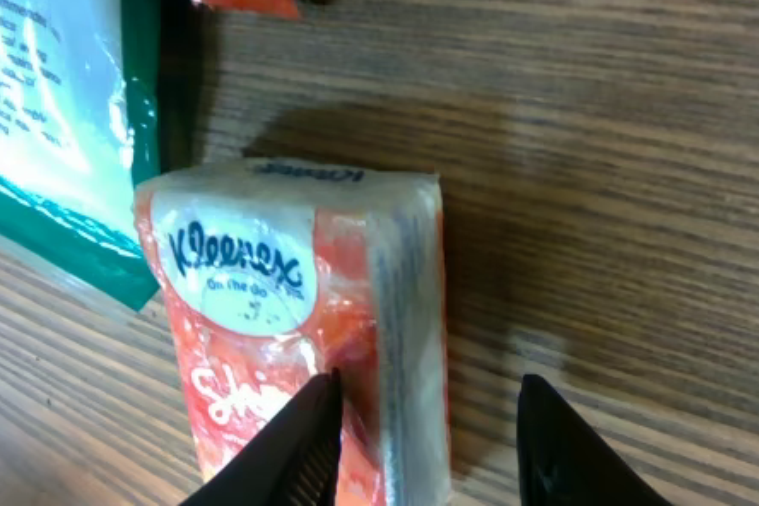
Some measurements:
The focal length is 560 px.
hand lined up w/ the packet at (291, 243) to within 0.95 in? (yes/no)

no

